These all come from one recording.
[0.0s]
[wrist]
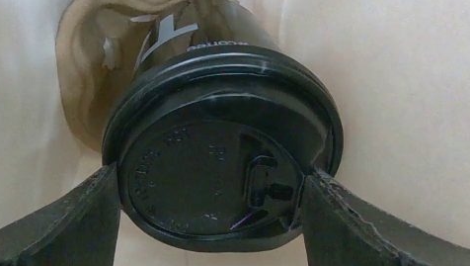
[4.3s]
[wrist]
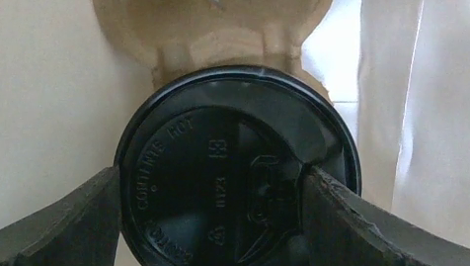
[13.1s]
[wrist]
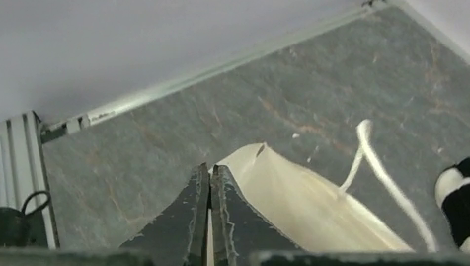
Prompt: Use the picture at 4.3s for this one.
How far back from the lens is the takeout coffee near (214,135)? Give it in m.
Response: 0.136 m

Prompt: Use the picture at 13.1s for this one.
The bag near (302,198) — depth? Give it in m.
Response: 0.356 m

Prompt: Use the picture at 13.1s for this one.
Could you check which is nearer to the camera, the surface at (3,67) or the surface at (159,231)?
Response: The surface at (159,231)

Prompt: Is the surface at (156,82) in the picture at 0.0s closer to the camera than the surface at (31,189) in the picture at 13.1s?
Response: Yes

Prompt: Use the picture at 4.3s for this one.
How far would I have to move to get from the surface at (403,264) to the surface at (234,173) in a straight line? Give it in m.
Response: 0.076 m

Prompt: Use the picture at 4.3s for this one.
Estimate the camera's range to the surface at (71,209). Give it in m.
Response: 0.099 m

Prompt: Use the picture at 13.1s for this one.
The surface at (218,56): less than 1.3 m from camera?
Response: Yes

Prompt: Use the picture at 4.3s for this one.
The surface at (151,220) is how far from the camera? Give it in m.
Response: 0.145 m

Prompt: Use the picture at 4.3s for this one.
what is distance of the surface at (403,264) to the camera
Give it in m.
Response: 0.070 m

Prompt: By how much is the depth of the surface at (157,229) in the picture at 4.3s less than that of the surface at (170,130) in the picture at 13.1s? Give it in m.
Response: 0.551 m

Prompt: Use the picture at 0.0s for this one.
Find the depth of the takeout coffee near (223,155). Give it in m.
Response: 0.139 m

